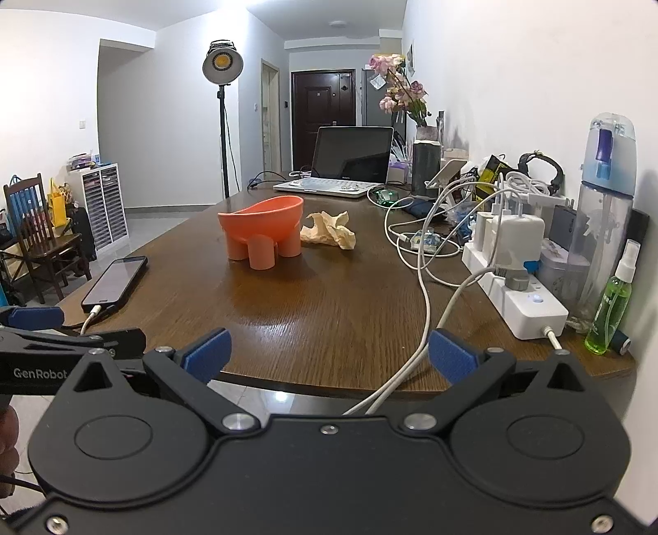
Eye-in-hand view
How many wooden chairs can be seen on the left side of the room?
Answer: One chair.
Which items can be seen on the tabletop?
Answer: There is an orange bowl with legs, a crumpled piece of paper, a phone, a laptop, white cables, a spray bottle and a vase of flowers, among other things.
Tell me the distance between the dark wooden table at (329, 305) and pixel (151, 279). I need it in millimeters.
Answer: 294 millimeters
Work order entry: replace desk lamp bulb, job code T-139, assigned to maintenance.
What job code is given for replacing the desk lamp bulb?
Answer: The job code is T-139.
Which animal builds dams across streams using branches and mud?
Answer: The beaver builds dams across streams.
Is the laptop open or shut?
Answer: The laptop is open.
